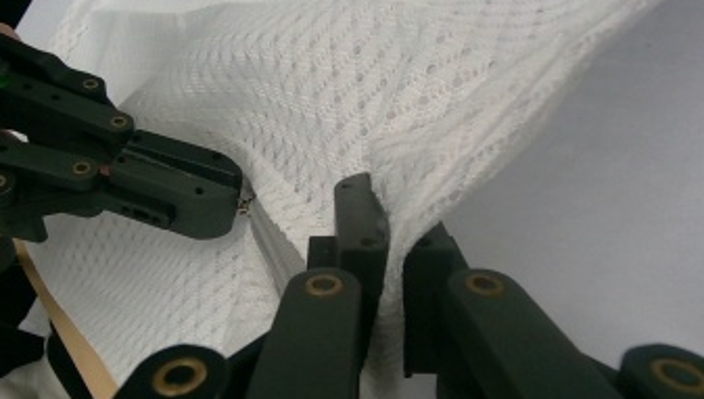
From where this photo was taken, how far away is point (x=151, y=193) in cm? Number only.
13.6
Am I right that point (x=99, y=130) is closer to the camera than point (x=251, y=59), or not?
yes
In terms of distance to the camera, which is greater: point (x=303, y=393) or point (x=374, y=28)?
point (x=374, y=28)
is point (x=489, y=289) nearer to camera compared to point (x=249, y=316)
yes
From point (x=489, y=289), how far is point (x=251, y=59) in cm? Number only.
13.3
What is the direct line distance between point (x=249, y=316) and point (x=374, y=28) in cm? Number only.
10.6
